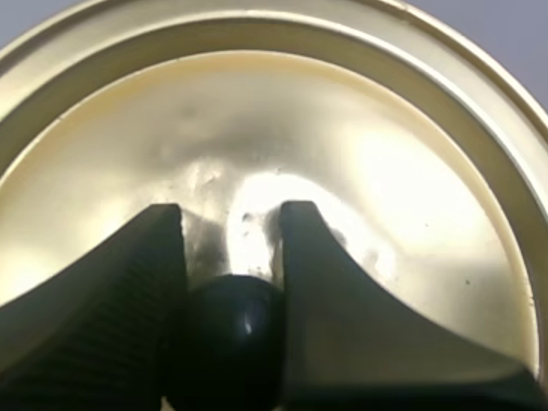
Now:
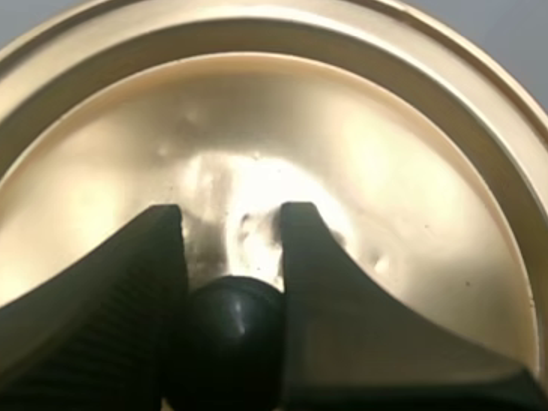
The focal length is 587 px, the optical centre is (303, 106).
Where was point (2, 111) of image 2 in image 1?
moved
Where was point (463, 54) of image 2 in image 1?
moved
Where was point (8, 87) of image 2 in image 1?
moved
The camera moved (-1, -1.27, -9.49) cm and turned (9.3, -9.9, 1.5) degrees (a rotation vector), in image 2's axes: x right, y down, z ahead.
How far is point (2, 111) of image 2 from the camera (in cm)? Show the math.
In image 1: it moved, so can't triangulate
Estimated depth ≈ 13.8 cm
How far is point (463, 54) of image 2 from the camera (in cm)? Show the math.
In image 1: it moved, so can't triangulate
Estimated depth ≈ 14.3 cm
